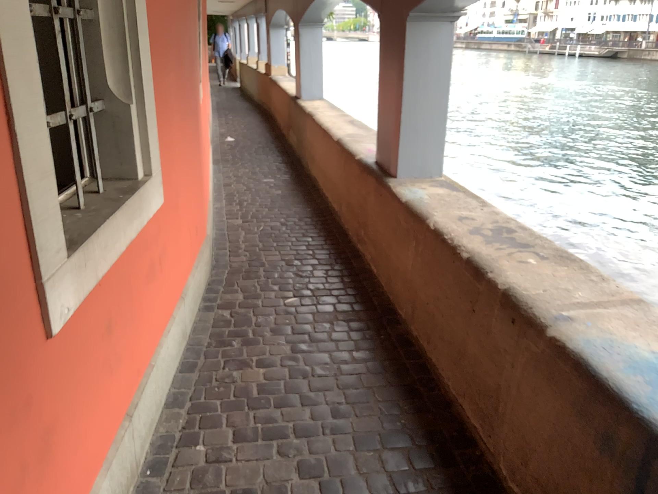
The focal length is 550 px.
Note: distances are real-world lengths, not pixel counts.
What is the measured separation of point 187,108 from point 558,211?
5.73ft

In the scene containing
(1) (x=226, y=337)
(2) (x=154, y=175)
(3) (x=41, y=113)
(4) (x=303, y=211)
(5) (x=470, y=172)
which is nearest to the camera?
(3) (x=41, y=113)

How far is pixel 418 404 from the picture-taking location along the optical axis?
217 cm

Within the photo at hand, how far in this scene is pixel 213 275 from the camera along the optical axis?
322 centimetres

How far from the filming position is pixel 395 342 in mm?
2594

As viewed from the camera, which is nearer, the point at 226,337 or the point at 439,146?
the point at 226,337

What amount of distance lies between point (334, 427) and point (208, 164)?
6.44 feet

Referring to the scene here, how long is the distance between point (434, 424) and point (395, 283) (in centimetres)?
100

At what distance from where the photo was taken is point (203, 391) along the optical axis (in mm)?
2213

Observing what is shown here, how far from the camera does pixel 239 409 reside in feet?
6.93

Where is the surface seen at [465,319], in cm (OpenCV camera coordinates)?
(53, 27, 206)

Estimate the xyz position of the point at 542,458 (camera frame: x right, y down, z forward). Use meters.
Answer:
(0.61, 0.59, 1.55)

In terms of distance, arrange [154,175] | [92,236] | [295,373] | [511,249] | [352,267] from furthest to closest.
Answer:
[352,267] → [295,373] → [511,249] → [154,175] → [92,236]

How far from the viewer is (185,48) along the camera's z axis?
2.48 metres

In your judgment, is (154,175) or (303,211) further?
(303,211)

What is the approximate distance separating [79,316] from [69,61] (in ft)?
2.38

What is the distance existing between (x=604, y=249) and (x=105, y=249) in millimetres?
1740

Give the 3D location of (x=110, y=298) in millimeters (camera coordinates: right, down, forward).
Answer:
(-613, 147, 1588)

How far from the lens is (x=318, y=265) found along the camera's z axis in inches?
134

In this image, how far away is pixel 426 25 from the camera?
2.84 m

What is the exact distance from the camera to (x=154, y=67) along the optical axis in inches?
76.5

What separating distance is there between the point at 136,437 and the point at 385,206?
5.94 ft
